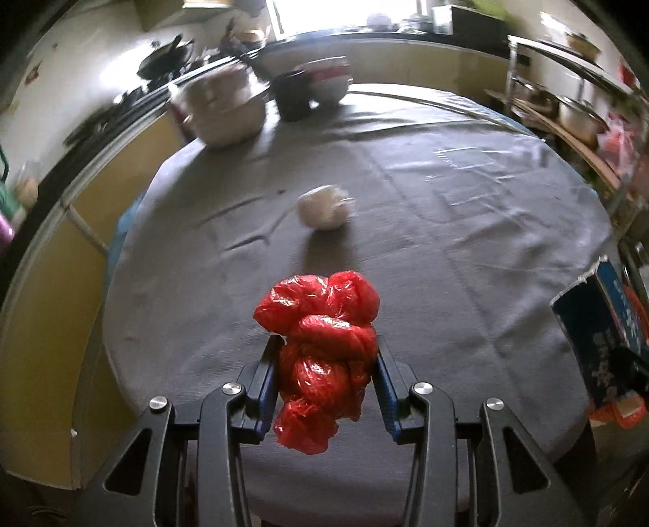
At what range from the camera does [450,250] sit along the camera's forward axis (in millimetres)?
207

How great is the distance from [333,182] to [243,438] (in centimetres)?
27.7

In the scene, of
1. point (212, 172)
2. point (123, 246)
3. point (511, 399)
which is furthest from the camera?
point (212, 172)

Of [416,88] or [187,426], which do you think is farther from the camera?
[416,88]

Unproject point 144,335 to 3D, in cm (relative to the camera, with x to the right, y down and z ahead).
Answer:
(-18.6, 6.0, 20.4)

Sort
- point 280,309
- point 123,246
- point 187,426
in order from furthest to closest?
point 123,246 > point 280,309 > point 187,426

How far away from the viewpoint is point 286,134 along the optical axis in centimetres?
39.1

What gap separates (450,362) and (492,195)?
0.704 ft

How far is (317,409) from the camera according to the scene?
3.11 inches

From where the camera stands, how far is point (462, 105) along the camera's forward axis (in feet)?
1.38

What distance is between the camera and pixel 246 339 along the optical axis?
0.623ft

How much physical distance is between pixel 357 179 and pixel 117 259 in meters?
0.36

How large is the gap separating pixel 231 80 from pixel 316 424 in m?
0.49

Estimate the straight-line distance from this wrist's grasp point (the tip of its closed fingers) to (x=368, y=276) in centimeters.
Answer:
9.1

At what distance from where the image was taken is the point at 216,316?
0.675ft

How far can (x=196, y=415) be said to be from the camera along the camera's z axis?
0.07 metres

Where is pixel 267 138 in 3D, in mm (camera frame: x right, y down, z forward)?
(-103, -253, 395)

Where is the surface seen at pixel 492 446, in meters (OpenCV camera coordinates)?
(0.048, 0.048, 0.046)

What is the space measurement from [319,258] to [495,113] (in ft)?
1.96

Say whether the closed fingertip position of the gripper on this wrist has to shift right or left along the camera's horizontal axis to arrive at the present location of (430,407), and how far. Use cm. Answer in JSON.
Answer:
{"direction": "right", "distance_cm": 3.4}

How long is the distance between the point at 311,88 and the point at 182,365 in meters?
0.52

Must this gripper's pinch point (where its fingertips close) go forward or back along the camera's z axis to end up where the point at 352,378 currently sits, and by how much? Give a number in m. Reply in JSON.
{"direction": "back", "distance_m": 0.041}

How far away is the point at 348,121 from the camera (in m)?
0.39

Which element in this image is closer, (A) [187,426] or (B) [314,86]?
(A) [187,426]

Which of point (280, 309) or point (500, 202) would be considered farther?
point (500, 202)

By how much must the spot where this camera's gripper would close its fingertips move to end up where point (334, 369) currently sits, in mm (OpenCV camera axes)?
(4, 0, -41)

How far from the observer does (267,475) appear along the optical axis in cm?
12.8
